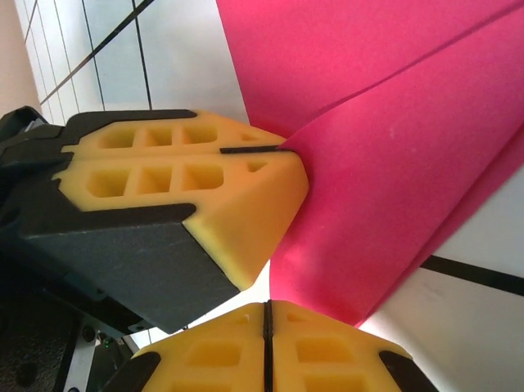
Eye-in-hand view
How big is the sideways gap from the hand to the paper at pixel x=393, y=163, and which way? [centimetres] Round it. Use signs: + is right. 3
